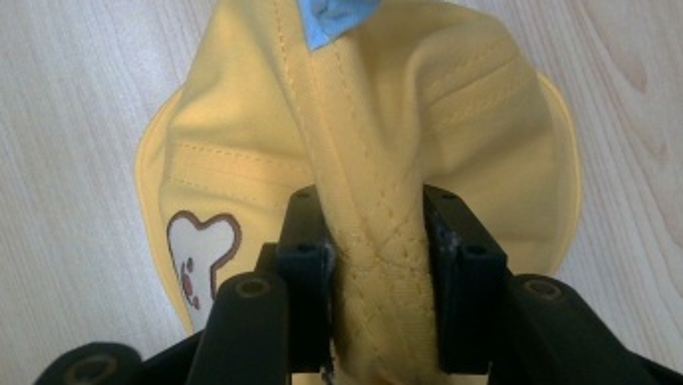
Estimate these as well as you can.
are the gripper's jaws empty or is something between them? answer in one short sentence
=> something is between them, a bunched-up fold of yellow cloth.
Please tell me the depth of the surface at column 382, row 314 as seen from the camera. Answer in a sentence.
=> The distance between the lens and the surface at column 382, row 314 is 85 millimeters.
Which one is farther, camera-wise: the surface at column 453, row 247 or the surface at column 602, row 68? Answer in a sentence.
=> Depth comparison of the surface at column 453, row 247 and the surface at column 602, row 68: the farther is the surface at column 602, row 68.
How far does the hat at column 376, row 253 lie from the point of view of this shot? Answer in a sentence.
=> The distance between the camera and the hat at column 376, row 253 comes out to 85 millimeters.
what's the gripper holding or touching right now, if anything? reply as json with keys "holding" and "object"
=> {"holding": true, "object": "yellow fabric hat"}
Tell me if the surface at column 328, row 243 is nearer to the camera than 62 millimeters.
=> no
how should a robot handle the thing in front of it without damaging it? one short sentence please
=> pinch a fold of the soft fabric gently and lift slowly so the stitching isn't strained.
